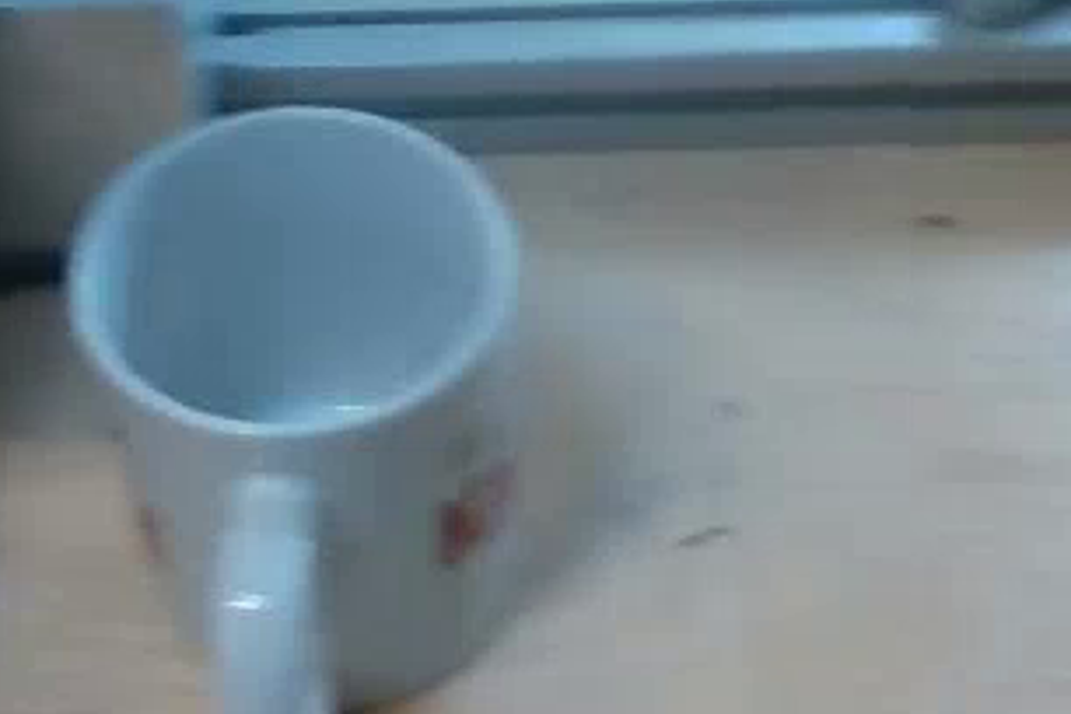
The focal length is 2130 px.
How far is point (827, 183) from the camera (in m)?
0.514
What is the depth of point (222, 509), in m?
0.386
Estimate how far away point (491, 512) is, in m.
0.416
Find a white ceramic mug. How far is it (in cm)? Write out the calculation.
Pixel: (295, 278)
Edges: (236, 117), (433, 675)
Span in pixels = sqrt((433 - 236)^2 + (675 - 117)^2) = 592 px
Physical span ≈ 11.8 cm
Depth = focal length * physical span / span in pixels = 2130 * 11.8 / 592 = 42.5 cm
